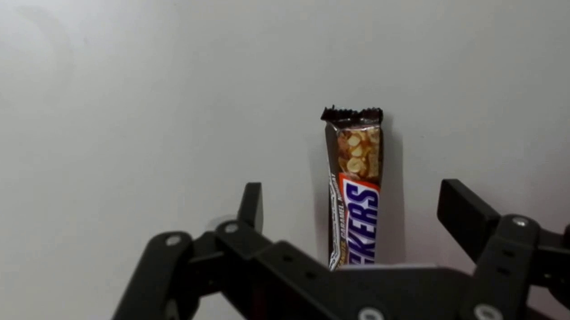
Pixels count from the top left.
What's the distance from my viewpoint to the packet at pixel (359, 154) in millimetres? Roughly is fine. Depth: 170 mm.
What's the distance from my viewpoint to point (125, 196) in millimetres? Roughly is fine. Depth: 205 mm.
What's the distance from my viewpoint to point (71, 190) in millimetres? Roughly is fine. Depth: 205 mm.
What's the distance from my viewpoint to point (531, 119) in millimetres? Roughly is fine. Depth: 186 mm.
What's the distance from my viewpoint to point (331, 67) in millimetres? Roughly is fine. Depth: 184 mm.
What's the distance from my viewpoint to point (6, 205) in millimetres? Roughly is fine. Depth: 208 mm.
